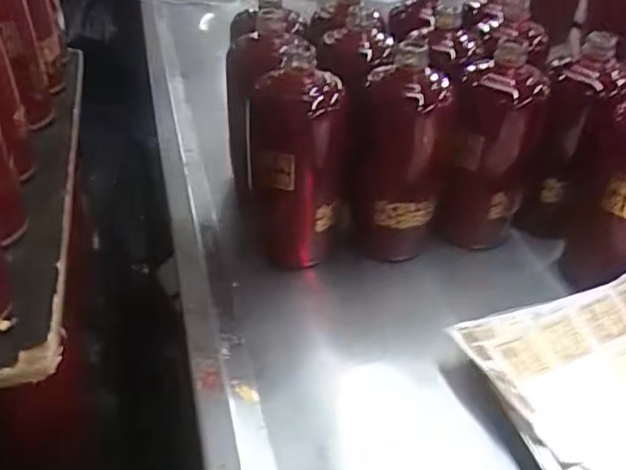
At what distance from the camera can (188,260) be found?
0.579m

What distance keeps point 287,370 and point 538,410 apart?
18.4cm

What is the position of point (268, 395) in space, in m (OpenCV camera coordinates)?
(-0.033, 0.118, 0.454)

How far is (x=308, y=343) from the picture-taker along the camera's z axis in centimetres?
48.9

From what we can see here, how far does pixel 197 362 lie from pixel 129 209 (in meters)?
0.705

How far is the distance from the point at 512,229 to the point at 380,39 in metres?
0.228

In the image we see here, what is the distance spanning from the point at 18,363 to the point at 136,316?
0.331 metres

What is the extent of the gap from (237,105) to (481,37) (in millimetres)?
262

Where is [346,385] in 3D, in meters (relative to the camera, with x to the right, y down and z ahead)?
(0.024, 0.111, 0.455)

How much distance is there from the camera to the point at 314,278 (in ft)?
1.825

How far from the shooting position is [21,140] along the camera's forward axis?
0.597 m

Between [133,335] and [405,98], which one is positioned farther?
[133,335]

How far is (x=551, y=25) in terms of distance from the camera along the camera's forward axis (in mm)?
1066

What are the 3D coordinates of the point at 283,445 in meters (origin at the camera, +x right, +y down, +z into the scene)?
(-0.020, 0.142, 0.414)

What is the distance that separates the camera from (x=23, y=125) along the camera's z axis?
585 millimetres

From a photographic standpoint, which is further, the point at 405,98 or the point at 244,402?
the point at 405,98

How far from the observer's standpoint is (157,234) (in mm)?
1173

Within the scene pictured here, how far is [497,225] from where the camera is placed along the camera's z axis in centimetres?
58.5

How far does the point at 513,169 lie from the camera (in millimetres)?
590

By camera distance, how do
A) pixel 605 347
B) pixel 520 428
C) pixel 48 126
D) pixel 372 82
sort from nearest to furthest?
1. pixel 520 428
2. pixel 605 347
3. pixel 372 82
4. pixel 48 126

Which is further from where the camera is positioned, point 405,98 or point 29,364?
point 405,98

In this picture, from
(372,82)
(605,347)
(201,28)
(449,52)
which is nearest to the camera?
(605,347)

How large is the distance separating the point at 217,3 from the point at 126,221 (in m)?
0.486
